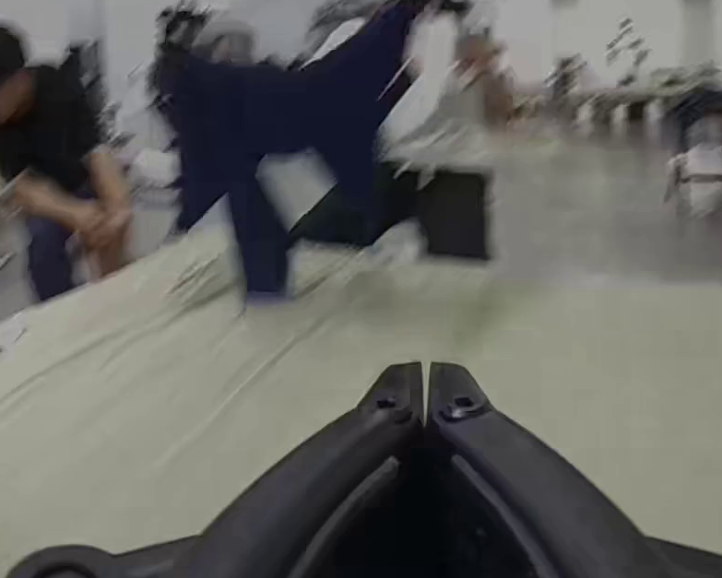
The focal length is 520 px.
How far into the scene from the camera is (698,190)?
2.585 m

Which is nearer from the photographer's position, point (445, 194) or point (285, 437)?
point (285, 437)

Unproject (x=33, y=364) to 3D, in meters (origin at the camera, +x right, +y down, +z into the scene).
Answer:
(-0.573, 0.163, 0.827)

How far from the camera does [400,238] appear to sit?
1.421 metres

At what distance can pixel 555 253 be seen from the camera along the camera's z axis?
7.967ft

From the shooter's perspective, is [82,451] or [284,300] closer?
[82,451]

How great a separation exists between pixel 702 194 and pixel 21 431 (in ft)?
10.498

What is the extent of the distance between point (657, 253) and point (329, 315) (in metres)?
1.965

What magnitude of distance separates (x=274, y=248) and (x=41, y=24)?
157.38 inches

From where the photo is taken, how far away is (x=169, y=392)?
76.3 cm

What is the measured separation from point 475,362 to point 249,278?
0.476 metres

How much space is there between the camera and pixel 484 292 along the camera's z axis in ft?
3.281

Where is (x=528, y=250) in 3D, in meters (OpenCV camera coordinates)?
(0.827, -0.174, 2.511)

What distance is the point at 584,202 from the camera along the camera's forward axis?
3.155 meters

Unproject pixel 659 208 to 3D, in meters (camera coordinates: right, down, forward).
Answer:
(1.836, -0.424, 2.865)

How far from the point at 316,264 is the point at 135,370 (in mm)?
509

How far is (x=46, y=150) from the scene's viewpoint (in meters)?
1.374

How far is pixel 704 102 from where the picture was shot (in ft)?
7.695

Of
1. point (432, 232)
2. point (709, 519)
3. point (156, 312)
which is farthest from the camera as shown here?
point (432, 232)

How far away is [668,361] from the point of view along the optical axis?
698 millimetres

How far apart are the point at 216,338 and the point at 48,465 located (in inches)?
14.81

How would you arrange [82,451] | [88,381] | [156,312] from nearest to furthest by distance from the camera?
[82,451]
[88,381]
[156,312]

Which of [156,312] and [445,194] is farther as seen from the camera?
[445,194]
